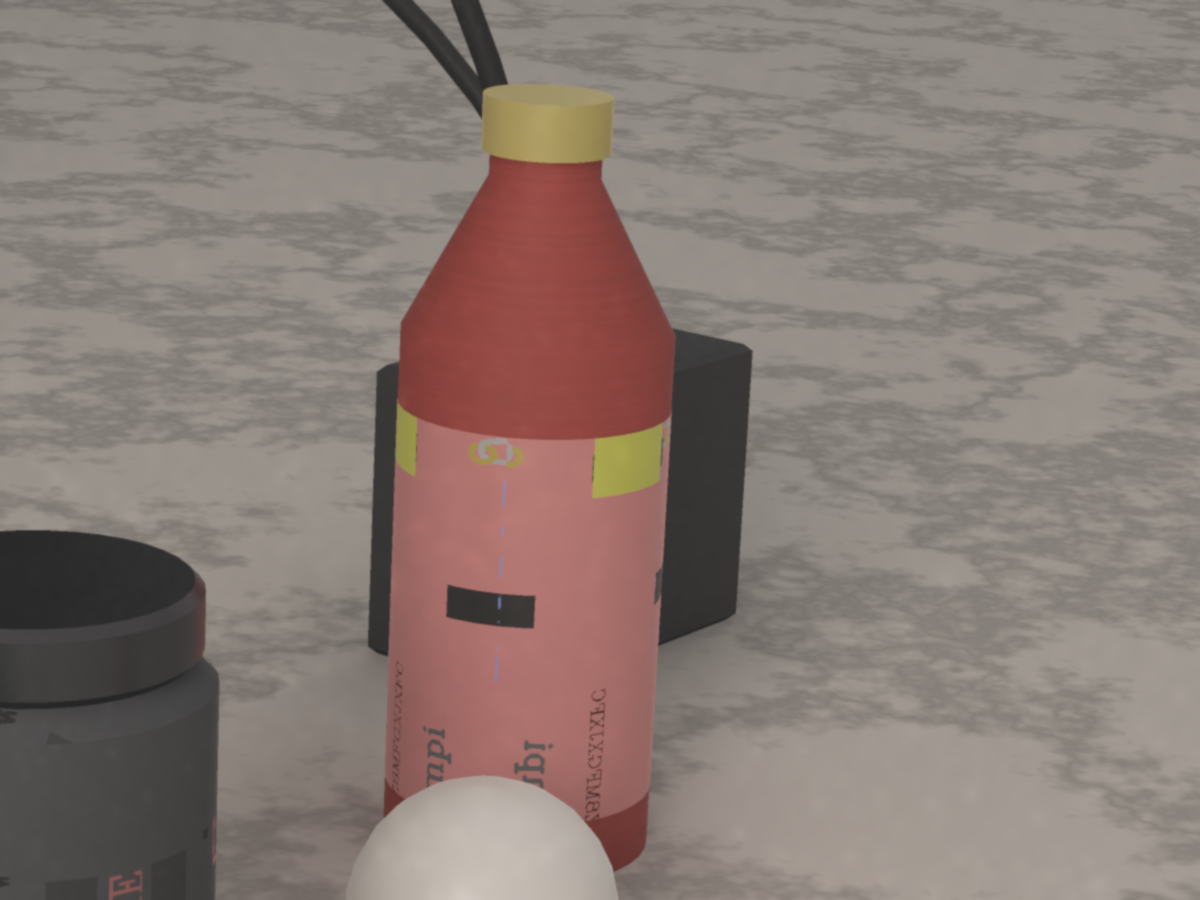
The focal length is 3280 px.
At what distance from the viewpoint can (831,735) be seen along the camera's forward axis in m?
0.873

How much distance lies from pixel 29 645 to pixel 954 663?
411mm

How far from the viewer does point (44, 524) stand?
1.022 metres

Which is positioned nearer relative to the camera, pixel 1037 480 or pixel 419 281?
pixel 1037 480

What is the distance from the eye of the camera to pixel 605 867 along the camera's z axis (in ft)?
2.201

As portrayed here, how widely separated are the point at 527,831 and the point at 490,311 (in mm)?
133

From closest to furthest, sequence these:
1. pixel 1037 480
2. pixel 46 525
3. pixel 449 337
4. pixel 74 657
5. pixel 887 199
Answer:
pixel 74 657, pixel 449 337, pixel 46 525, pixel 1037 480, pixel 887 199

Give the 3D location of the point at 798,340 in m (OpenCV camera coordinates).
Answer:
(0.080, -0.044, 1.314)

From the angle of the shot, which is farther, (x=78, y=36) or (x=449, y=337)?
(x=78, y=36)

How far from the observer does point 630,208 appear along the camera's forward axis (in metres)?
1.561

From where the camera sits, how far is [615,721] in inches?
30.07

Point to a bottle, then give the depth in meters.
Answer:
(532, 484), 0.739 meters

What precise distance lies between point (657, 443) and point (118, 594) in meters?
0.186

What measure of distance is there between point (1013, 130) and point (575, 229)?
3.698 ft

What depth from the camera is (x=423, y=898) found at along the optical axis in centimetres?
65.2

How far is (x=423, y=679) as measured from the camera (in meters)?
0.761

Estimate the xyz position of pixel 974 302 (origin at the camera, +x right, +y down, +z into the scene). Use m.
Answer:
(0.160, -0.063, 1.399)

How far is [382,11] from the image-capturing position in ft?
7.118
